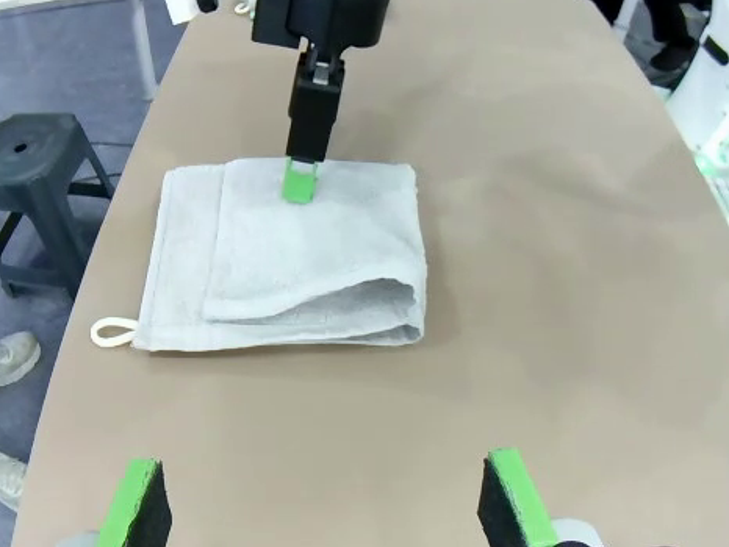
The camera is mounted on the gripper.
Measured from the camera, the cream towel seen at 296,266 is 16.5 inches away.
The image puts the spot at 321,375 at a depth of 14.4 inches.
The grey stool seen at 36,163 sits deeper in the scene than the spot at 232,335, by 29.3 inches.
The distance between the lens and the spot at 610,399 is 14.7 inches.
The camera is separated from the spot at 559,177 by 20.4 inches.
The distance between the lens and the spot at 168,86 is 22.0 inches.
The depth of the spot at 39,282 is 52.8 inches.
